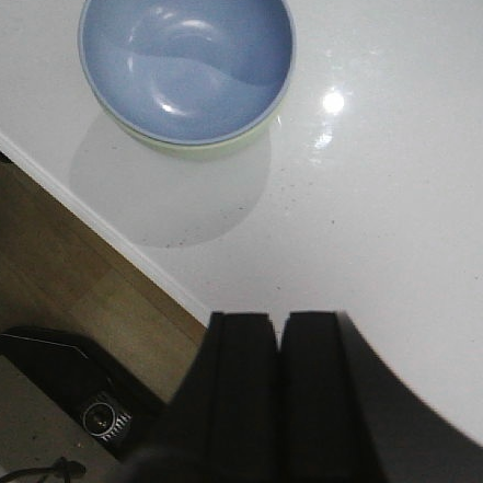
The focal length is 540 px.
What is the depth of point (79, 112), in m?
0.399
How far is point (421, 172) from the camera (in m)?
0.397
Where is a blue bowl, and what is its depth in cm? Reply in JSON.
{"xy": [186, 39], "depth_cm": 39.2}
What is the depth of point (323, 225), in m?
0.379
